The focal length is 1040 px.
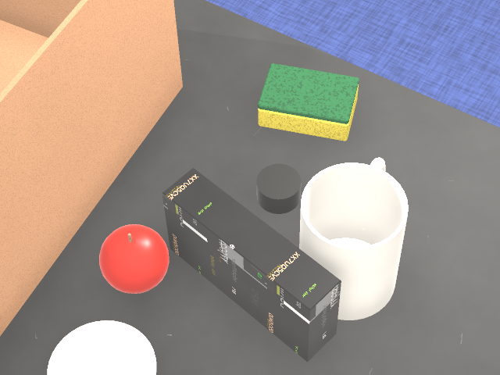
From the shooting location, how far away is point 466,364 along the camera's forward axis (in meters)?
0.867

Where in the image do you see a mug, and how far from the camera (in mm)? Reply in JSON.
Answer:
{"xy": [355, 221], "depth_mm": 917}

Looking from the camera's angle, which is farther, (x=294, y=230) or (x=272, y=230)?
(x=294, y=230)

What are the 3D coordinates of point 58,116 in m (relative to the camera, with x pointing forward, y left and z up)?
(0.844, 0.155, 0.058)

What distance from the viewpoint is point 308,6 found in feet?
8.019

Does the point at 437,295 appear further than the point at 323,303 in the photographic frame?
Yes

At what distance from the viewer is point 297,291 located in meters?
0.811

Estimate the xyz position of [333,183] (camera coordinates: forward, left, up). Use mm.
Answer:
(870, -69, 3)

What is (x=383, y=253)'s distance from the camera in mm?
821

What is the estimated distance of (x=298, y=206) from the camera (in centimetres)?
96.6

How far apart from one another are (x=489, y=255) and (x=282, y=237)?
20.8 cm

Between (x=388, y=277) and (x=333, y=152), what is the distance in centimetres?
18.1

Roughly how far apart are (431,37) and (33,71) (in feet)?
5.625

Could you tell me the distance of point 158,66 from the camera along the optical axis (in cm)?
98.5

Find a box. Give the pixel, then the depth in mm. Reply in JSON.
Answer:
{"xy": [252, 263], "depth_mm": 827}

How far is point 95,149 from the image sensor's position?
928 millimetres

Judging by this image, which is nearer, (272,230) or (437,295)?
(272,230)

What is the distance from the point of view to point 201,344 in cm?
88.3

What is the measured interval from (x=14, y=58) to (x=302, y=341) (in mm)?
452
